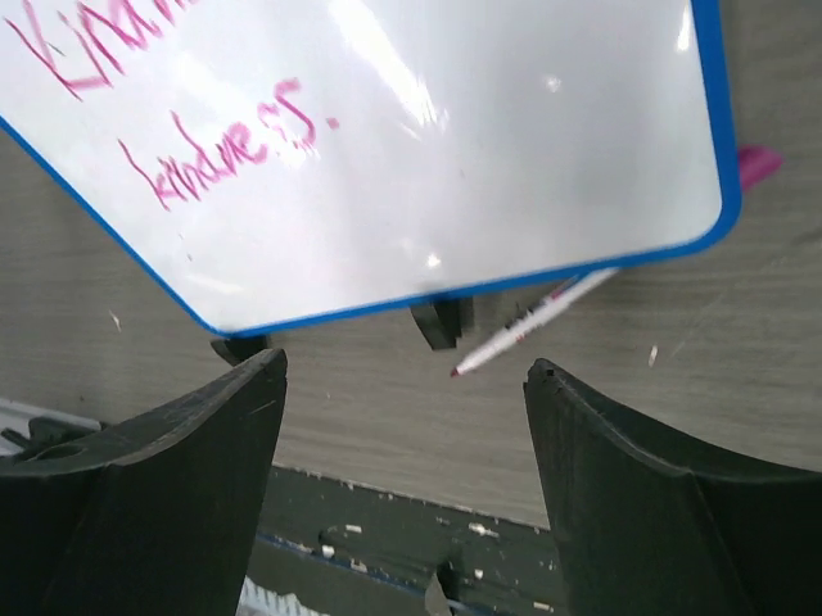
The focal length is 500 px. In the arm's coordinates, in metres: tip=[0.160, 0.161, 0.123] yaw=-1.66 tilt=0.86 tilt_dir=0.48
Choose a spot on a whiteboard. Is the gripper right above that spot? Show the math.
Whiteboard: pixel (306, 161)
Where the gripper would land: (530, 310)
Gap right in the picture ≈ -0.074 m
Gap up in the picture ≈ 0.067 m
Picture right, in the arm's axes = (cos(yaw), sin(yaw)) = (cos(-1.66), sin(-1.66)) = (-0.089, -0.996)
Picture up, in the arm's axes = (-sin(yaw), cos(yaw)) = (0.996, -0.089)
Move = gap right × picture right + gap up × picture up = -0.074 × (-0.089, -0.996) + 0.067 × (0.996, -0.089) = (0.073, 0.068) m
Target = tip + move = (0.160, 0.161) + (0.073, 0.068) = (0.233, 0.229) m
Length of the move = √(0.073² + 0.068²) = 0.100 m
Lined up (within 0.02 m)? 0.100 ≥ 0.02, so no
